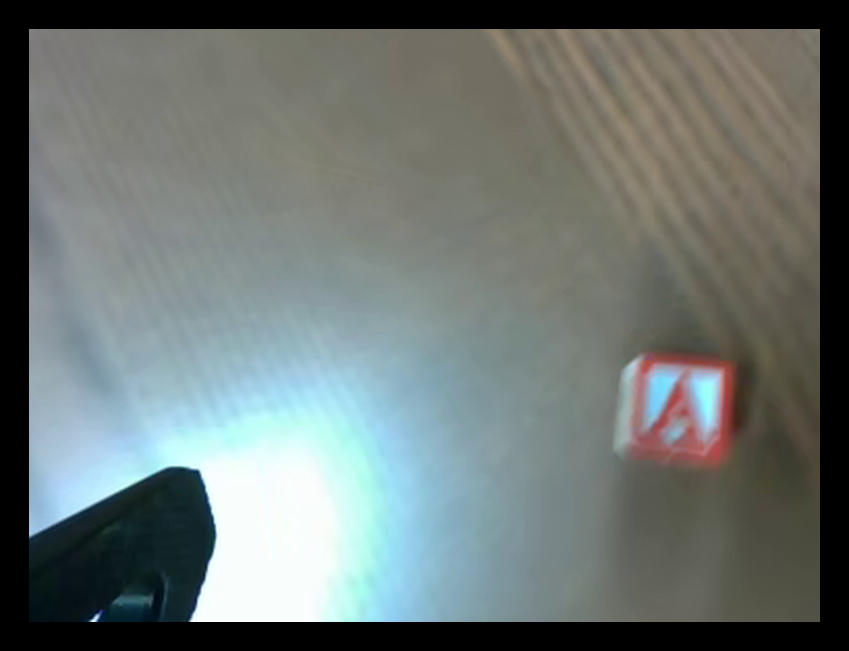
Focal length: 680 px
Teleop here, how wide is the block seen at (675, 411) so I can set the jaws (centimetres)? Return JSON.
{"result_cm": 3.5}
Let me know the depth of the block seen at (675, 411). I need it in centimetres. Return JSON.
{"result_cm": 20.9}
